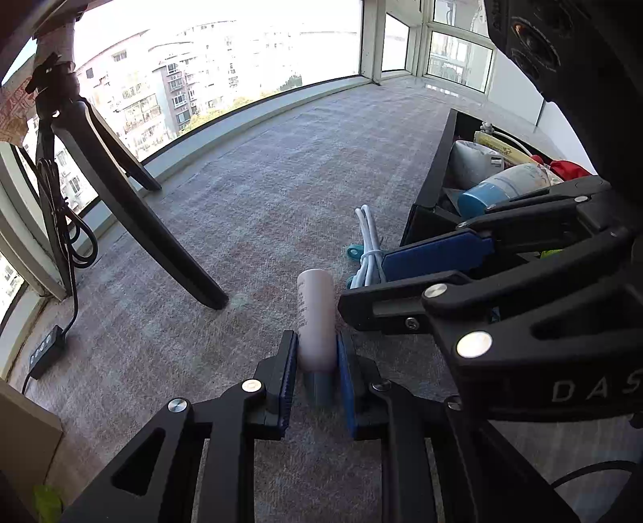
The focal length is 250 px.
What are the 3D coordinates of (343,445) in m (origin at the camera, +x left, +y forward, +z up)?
(-0.012, 0.096, -0.082)

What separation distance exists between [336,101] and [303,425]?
1.728 feet

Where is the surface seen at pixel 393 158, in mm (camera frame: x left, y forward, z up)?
(-87, 256, 132)

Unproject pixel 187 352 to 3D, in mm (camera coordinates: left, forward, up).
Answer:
(75, 122, -46)

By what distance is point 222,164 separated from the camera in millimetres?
247

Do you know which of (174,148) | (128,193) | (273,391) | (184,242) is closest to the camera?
(273,391)

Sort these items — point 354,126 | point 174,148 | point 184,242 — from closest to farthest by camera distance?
1. point 184,242
2. point 174,148
3. point 354,126

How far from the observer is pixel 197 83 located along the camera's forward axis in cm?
23.6

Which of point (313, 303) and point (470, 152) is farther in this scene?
point (470, 152)

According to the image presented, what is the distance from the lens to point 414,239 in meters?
0.143

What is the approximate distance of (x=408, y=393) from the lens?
70 mm

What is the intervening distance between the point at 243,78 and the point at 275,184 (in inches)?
10.13

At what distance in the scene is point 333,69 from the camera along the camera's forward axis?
0.480 m

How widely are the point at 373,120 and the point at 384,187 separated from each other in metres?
0.213

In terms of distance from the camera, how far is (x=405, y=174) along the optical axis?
0.233 meters

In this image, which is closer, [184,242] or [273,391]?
[273,391]

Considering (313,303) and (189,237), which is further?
(189,237)

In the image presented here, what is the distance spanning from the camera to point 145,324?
0.433 feet

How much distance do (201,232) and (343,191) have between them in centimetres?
12.6

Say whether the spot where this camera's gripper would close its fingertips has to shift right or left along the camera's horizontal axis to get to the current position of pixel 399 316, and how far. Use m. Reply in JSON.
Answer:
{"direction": "right", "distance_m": 0.026}

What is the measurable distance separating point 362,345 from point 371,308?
0.045m

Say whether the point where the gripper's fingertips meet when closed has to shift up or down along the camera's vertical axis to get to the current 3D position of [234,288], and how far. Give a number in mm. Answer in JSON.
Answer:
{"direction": "up", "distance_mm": 25}

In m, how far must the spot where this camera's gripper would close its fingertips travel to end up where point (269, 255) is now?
0.067

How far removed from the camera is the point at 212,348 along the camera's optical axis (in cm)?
12.6

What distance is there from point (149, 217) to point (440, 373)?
0.582 feet

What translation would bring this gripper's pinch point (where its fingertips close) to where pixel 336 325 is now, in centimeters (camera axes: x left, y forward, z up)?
(-1.1, 0.4, 0.6)

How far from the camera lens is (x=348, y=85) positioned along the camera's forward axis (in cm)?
50.0
